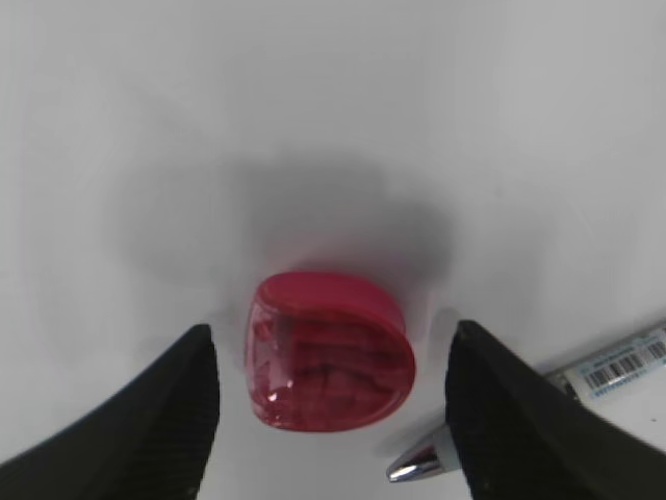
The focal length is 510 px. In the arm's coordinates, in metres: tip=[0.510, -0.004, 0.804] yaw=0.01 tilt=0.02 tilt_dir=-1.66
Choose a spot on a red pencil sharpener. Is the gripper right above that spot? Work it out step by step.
Red pencil sharpener: pixel (328, 350)
Spot straight below the gripper: (330, 337)
Offset right in the image ≈ 0.000 m
Offset up in the image ≈ -0.002 m
Image right, in the arm's axes = (cos(yaw), sin(yaw)) = (cos(0.01), sin(0.01)) = (1.000, 0.010)
Image up, in the arm's axes = (-sin(yaw), cos(yaw)) = (-0.010, 1.000)
Move = offset right × image right + offset up × image up = 0.000 × (1.000, 0.010) + (-0.002) × (-0.010, 1.000) = (0.000, -0.002) m
Target = tip + move = (0.510, -0.004) + (0.000, -0.002) = (0.510, -0.006) m
Length of the move = √(0.000² + (-0.002)²) = 0.002 m
Lined up (within 0.02 m)? 0.002 < 0.02, so yes
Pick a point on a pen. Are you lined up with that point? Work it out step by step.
Pen: pixel (416, 460)
Spot straight below the gripper: (330, 337)
Offset right in the image ≈ 0.025 m
Offset up in the image ≈ -0.044 m
Image right, in the arm's axes = (cos(yaw), sin(yaw)) = (cos(0.01), sin(0.01)) = (1.000, 0.010)
Image up, in the arm's axes = (-sin(yaw), cos(yaw)) = (-0.010, 1.000)
Move = offset right × image right + offset up × image up = 0.025 × (1.000, 0.010) + (-0.044) × (-0.010, 1.000) = (0.025, -0.044) m
Target = tip + move = (0.510, -0.004) + (0.025, -0.044) = (0.535, -0.048) m
Length of the move = √(0.025² + (-0.044)²) = 0.051 m
Lined up (within 0.02 m)? 0.051 ≥ 0.02, so no
